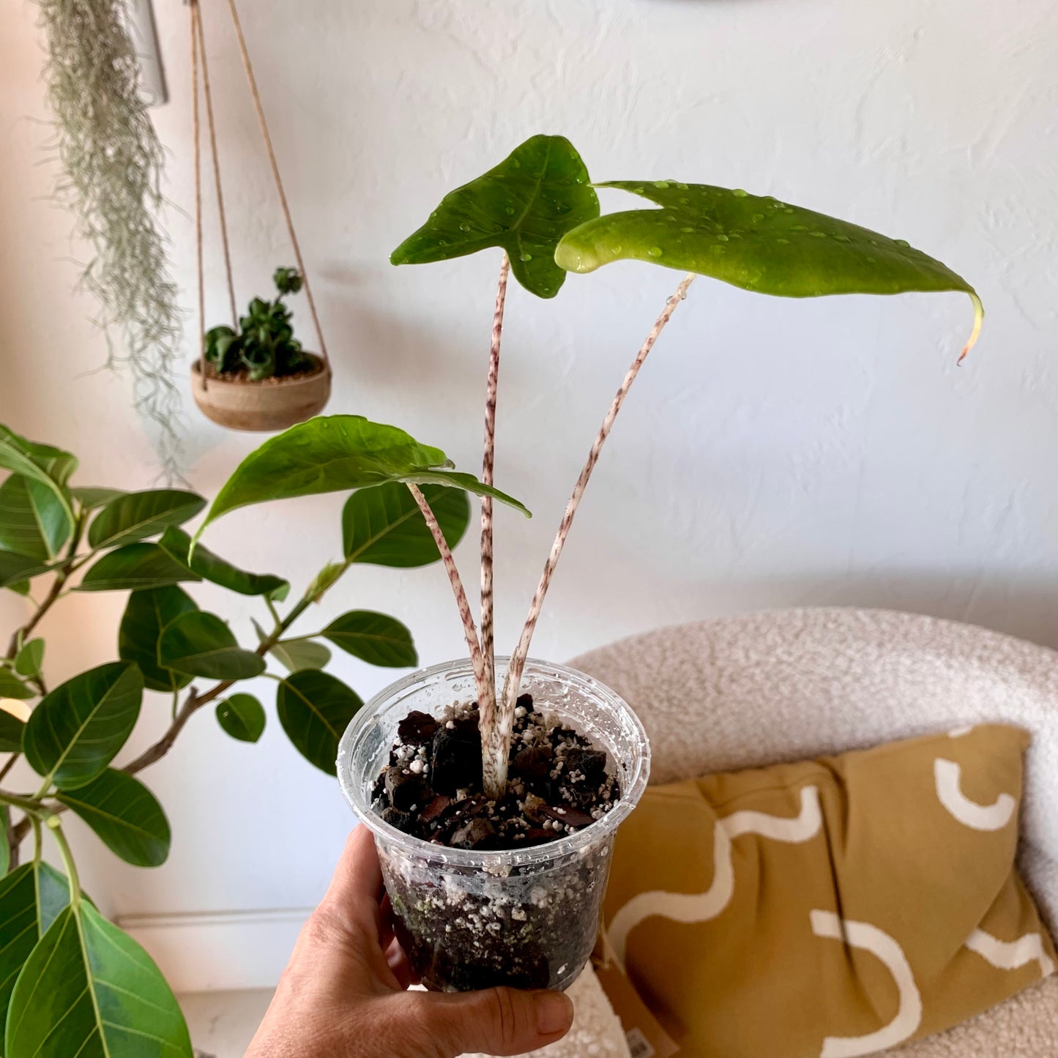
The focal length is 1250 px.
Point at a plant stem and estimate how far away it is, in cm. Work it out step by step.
Location: (487, 539)
Endpoints: (495, 772), (504, 256)
Size in pixels = sqrt((504 - 495)**2 + (772 - 256)**2) = 516 px
Real size ~ 18.9 cm
Distance = focal length * real size / size in pixels = 1250 * 18.9 / 516 = 45.8 cm
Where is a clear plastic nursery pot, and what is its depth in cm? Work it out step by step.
Location: (496, 887)
Endpoints: (490, 985), (499, 658)
Size in pixels = sqrt((499 - 490)**2 + (985 - 658)**2) = 327 px
Real size ~ 12.4 cm
Distance = focal length * real size / size in pixels = 1250 * 12.4 / 327 = 47.4 cm
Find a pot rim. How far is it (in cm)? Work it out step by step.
Location: (501, 854)
Endpoints: (337, 777), (649, 774)
Size in pixels = sqrt((649 - 337)**2 + (777 - 774)**2) = 312 px
Real size ~ 11.5 cm
Distance = focal length * real size / size in pixels = 1250 * 11.5 / 312 = 46.1 cm
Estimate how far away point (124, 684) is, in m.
0.57
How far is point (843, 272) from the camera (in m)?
0.32
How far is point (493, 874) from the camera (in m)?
0.44
